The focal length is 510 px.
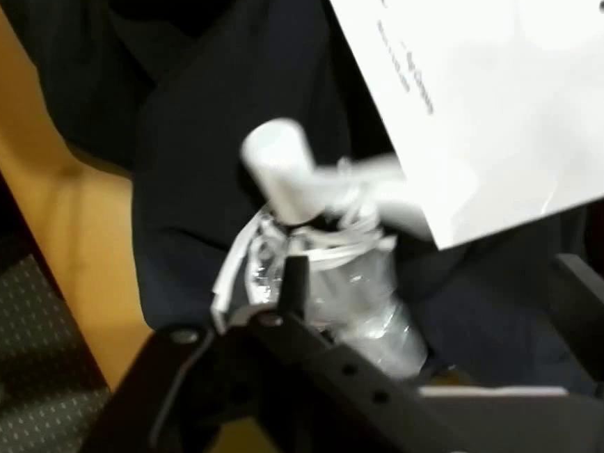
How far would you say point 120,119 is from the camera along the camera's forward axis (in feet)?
1.47

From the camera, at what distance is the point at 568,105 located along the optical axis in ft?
0.78

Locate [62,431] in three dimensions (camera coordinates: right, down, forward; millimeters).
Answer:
(-501, 431, 1109)

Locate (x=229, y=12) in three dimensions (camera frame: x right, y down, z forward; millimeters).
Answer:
(-47, -142, 345)

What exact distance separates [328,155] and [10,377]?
3.372 feet

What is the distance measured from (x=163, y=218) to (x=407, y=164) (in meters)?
0.20

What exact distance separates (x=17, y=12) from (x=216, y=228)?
29.6 cm

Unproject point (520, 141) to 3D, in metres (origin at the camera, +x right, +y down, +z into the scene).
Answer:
(0.113, -0.044, 0.257)

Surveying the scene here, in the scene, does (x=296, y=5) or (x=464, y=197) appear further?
(x=296, y=5)

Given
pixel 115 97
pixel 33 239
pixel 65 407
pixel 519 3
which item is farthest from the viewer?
pixel 65 407

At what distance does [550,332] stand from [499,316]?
0.107ft

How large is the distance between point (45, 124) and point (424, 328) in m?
0.44

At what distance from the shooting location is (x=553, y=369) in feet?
0.99

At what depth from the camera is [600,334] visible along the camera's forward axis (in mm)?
128

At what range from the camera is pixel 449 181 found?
287 millimetres

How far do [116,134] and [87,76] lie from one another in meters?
0.05

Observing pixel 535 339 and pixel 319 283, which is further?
pixel 319 283

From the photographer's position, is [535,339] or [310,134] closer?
[535,339]

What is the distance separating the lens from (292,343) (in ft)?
0.36

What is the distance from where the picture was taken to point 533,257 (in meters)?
0.30

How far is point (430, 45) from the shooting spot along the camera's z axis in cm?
27.3

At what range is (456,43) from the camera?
0.26 m

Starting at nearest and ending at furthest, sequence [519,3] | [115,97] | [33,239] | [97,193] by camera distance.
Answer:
1. [519,3]
2. [115,97]
3. [97,193]
4. [33,239]
